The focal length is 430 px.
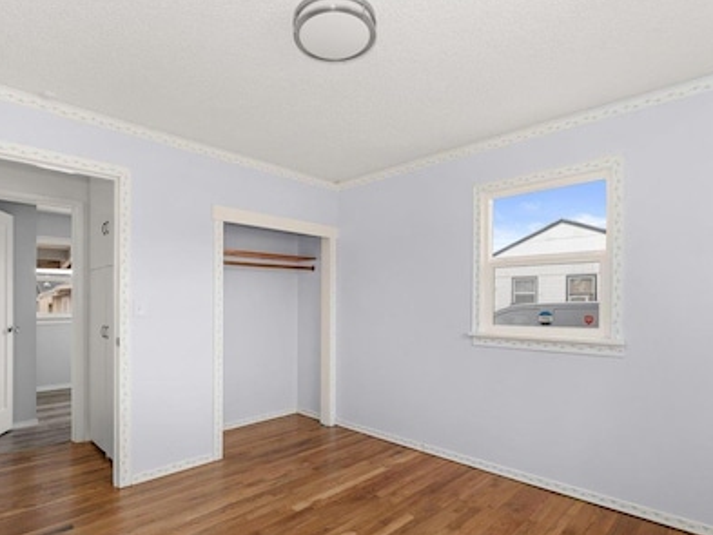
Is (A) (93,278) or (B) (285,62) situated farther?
(A) (93,278)

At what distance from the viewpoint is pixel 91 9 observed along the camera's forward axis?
1884 mm

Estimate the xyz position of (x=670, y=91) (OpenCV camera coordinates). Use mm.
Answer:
(1773, -984, 2716)

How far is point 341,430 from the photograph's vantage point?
13.7 ft

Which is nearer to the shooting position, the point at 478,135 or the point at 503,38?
the point at 503,38

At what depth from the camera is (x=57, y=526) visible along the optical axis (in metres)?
2.21

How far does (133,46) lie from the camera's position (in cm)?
215

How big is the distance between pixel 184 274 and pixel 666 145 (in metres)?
3.23

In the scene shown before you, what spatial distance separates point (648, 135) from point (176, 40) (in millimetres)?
2685

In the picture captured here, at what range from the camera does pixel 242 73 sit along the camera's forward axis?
2.43 meters

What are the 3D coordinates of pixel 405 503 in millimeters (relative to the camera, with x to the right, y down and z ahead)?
(300, 1515, 2670)

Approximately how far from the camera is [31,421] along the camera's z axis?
4.07 meters

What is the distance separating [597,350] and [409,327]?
4.83ft

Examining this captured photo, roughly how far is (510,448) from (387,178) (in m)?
2.51

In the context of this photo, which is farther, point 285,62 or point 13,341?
point 13,341

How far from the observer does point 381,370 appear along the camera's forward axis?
401cm

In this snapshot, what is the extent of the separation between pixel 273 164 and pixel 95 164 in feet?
4.91

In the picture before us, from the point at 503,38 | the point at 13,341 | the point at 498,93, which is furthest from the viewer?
the point at 13,341

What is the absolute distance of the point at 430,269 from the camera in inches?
147

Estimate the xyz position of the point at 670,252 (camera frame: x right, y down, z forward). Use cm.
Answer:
(178, -6, 264)

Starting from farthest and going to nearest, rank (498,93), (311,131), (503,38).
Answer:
(311,131) > (498,93) > (503,38)

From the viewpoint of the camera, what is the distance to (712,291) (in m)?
2.50

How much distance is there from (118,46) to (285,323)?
3201 millimetres
